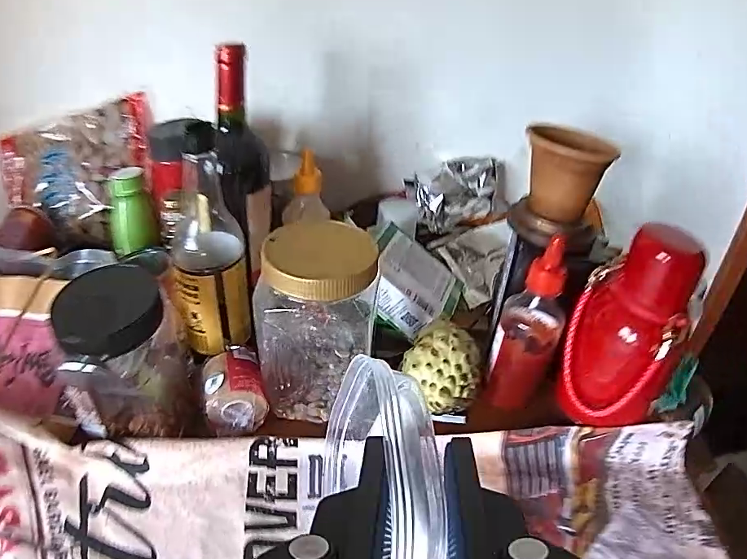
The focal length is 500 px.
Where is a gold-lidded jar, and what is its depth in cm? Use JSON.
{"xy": [314, 298], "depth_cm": 34.5}
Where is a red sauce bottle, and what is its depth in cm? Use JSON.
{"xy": [531, 323], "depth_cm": 41.8}
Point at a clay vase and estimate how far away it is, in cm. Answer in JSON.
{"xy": [567, 162], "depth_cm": 38.7}
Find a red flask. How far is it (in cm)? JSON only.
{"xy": [626, 334], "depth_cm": 37.7}
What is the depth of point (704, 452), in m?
0.780
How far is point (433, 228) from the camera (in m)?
0.597
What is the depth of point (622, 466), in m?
0.423
